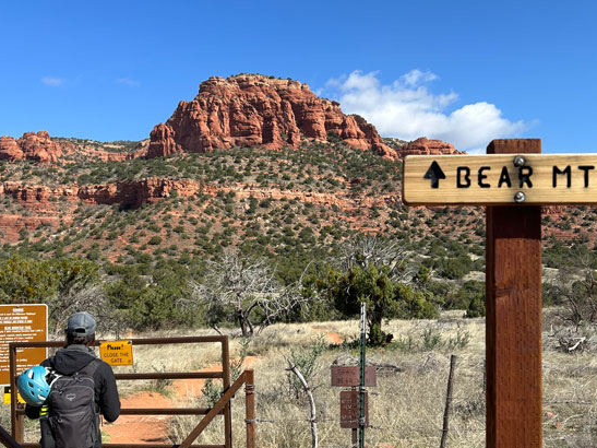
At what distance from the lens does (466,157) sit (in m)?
1.99

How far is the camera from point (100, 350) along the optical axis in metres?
5.13

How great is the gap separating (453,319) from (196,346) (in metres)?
10.1

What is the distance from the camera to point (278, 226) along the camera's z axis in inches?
1936

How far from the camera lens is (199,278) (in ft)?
94.8

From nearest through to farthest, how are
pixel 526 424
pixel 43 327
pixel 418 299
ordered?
pixel 526 424 < pixel 43 327 < pixel 418 299

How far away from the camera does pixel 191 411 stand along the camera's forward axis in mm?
4768

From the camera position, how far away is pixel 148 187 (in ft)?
179

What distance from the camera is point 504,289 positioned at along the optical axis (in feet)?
6.42

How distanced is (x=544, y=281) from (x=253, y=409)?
2489cm

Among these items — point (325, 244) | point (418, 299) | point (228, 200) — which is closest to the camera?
point (418, 299)

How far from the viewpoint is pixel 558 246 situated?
4246cm

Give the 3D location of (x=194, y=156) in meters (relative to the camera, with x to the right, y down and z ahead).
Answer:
(-12.60, -8.13, 67.26)

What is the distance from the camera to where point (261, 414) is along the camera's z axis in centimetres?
788

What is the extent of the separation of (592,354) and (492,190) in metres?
11.5

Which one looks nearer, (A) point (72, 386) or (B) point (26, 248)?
(A) point (72, 386)

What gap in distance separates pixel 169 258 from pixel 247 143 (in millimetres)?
41561

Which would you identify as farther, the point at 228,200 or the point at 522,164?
the point at 228,200

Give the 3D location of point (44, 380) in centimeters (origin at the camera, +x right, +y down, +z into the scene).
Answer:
(-167, 103, 357)

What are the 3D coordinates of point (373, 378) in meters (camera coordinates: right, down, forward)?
(0.65, 1.33, 4.51)

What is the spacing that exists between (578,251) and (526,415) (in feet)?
139

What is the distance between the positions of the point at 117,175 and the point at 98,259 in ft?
77.3

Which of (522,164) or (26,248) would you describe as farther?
(26,248)
